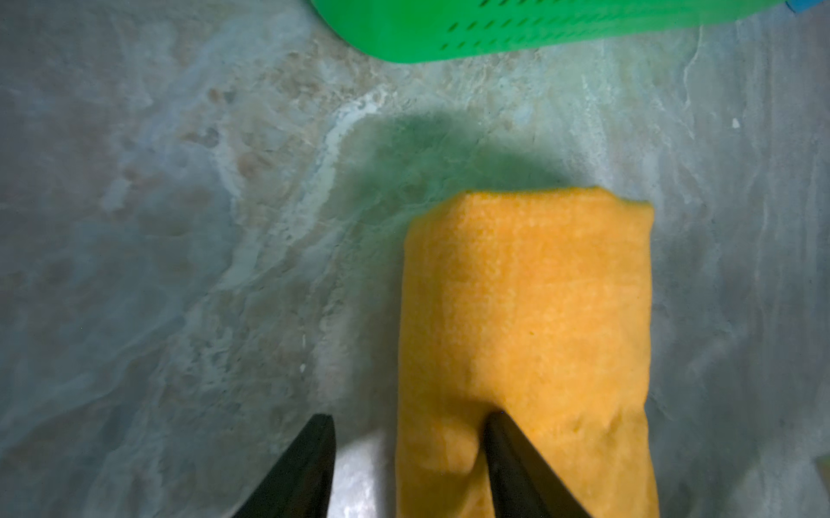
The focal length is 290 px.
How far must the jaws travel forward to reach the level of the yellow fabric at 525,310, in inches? 0.5 in more.
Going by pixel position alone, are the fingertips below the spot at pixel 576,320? Yes.
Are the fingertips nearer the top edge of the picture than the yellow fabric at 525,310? No.
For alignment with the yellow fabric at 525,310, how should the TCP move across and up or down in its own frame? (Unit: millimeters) You'd move 36 mm to the right and 33 mm up.
